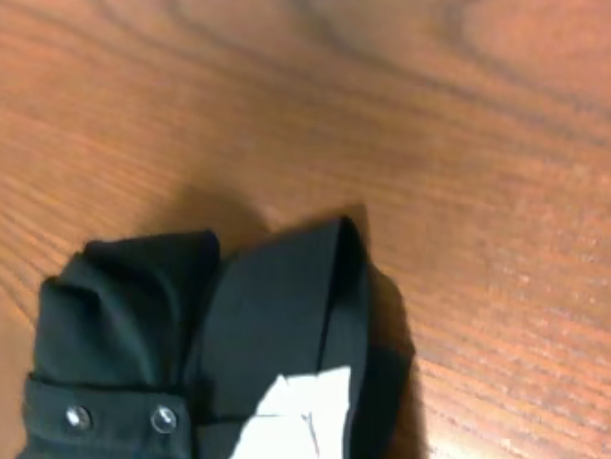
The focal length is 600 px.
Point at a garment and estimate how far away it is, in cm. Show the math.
Location: (175, 327)
Opposite edges: (27, 393), (387, 437)
Size in the image = √((387 − 27)² + (437 − 393)²) = 363 px
Actual size ≈ 17.6 cm
Depth = focal length × actual size ÷ size in the image = 600 × 17.6 ÷ 363 = 29.1 cm
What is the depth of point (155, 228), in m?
0.366
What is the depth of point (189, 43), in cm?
36.6
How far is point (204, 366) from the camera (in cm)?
27.8
